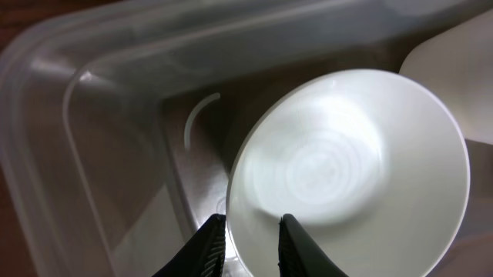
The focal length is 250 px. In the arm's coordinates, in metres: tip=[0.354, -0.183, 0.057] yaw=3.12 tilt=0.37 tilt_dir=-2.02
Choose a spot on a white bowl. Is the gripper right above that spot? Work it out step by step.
White bowl: pixel (351, 161)
Going straight down, the gripper lands at: (234, 196)
Gap right in the picture ≈ 0.061 m
Gap up in the picture ≈ 0.018 m
Picture right, in the arm's axes = (cos(yaw), sin(yaw)) = (cos(3.12), sin(3.12)) = (-1.000, 0.022)
Picture up, in the arm's axes = (-sin(yaw), cos(yaw)) = (-0.022, -1.000)
Move = gap right × picture right + gap up × picture up = 0.061 × (-1.000, 0.022) + 0.018 × (-0.022, -1.000) = (-0.061, -0.017) m
Target = tip + move = (0.354, -0.183) + (-0.061, -0.017) = (0.293, -0.200) m
Distance to move = √((-0.061)² + (-0.017)²) = 0.063 m
Lined up (within 0.02 m)? 0.063 ≥ 0.02, so no
